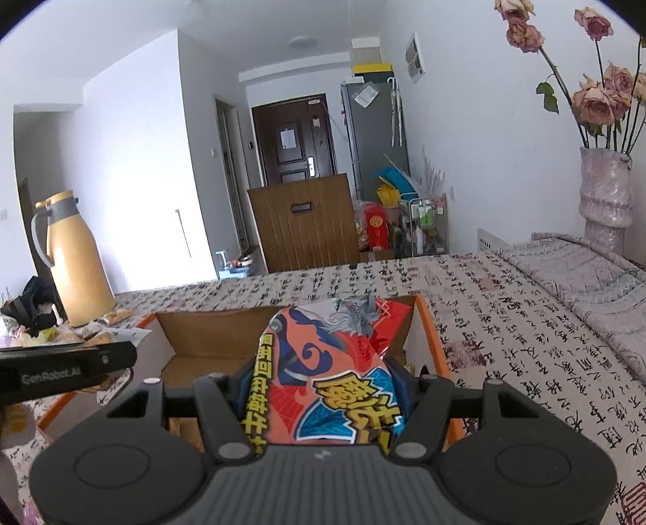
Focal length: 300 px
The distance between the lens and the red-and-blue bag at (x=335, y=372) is 11.2 centimeters.
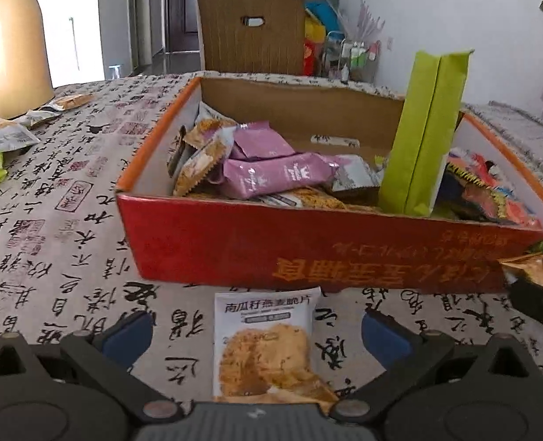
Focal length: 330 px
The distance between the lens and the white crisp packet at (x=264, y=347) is 16.1 centimeters.
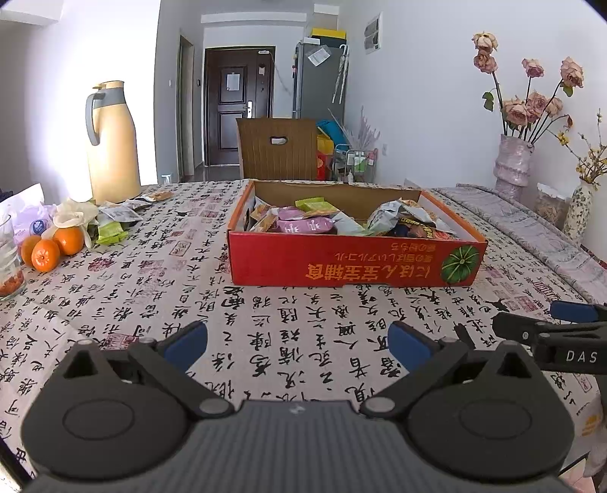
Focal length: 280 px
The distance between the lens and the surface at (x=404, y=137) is 163.9 centimeters.
